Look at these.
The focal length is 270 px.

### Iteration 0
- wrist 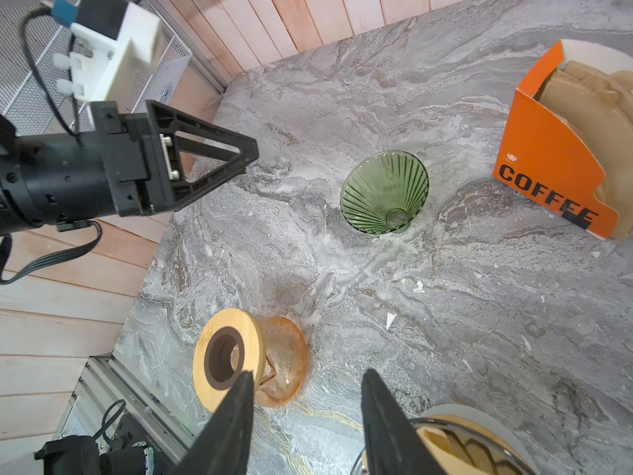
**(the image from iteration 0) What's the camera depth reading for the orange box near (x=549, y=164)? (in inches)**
9.5 in

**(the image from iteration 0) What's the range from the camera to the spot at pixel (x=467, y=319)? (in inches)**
11.1 in


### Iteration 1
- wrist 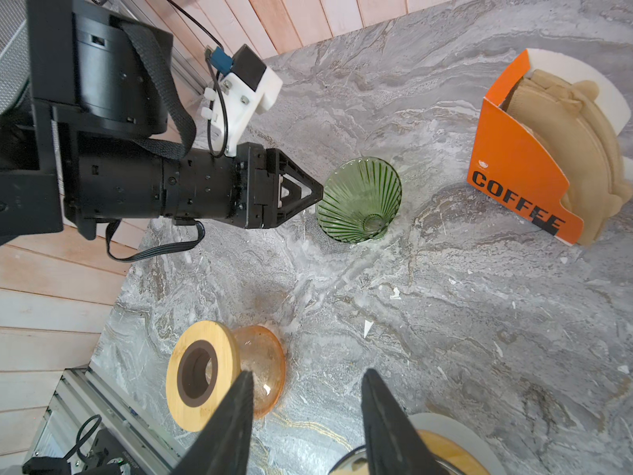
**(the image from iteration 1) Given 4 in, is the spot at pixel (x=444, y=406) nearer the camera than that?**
No

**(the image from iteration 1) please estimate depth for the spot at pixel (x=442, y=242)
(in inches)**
12.2 in

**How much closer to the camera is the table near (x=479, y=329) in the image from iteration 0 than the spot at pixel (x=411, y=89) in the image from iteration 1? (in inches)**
4.8 in

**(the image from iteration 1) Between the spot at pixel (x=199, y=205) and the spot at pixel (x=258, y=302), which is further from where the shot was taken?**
The spot at pixel (x=258, y=302)

